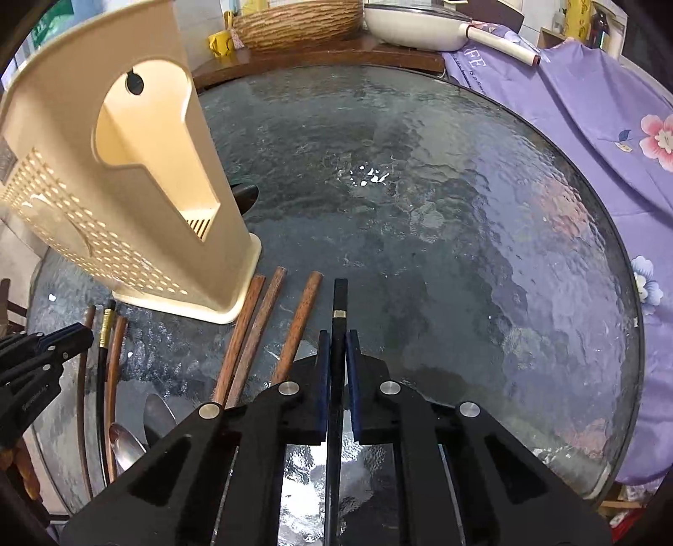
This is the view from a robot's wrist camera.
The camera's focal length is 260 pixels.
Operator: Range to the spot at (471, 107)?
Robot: 0.259 m
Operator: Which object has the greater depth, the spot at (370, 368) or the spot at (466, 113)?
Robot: the spot at (466, 113)
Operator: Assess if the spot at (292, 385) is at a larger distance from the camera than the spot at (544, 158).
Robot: no
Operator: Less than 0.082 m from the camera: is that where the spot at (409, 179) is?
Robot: no
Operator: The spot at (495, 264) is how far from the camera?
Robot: 0.145 m
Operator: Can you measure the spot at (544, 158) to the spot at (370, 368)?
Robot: 0.303 m
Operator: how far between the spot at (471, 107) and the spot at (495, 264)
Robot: 0.254 m
